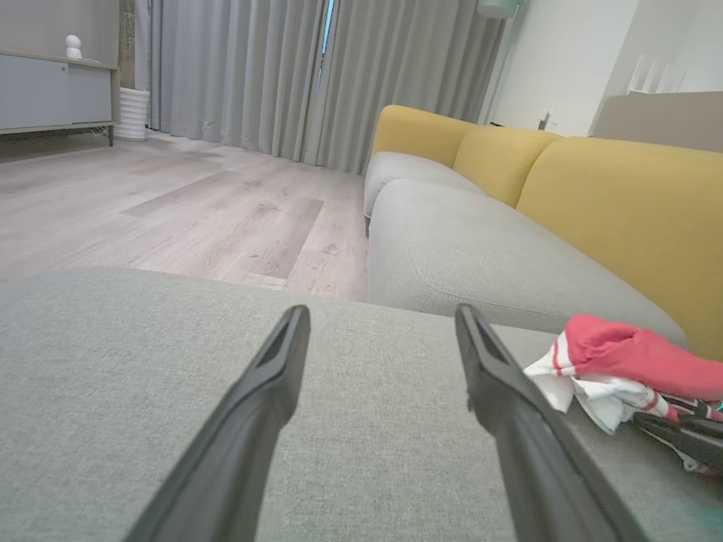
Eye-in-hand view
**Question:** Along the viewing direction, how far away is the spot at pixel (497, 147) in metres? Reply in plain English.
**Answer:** The distance between the lens and the spot at pixel (497, 147) is 1.92 metres.

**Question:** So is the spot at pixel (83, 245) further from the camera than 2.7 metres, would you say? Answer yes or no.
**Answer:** no

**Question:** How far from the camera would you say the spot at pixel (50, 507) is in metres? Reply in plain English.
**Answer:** Seen from the camera, the spot at pixel (50, 507) lies at a depth of 0.16 metres.

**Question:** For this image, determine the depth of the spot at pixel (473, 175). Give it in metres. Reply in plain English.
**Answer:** Measured from the camera, the spot at pixel (473, 175) is 2.19 metres away.

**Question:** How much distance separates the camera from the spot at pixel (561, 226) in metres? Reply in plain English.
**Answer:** The distance from the camera to the spot at pixel (561, 226) is 1.23 metres.

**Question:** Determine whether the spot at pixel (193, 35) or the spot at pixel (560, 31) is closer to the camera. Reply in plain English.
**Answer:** Checking the spot at pixel (193, 35) against the spot at pixel (560, 31), the one with less depth is the spot at pixel (560, 31).

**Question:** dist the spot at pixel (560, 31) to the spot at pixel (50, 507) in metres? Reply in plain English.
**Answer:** The estimated distance from the spot at pixel (50, 507) to the spot at pixel (560, 31) is 2.81 metres.

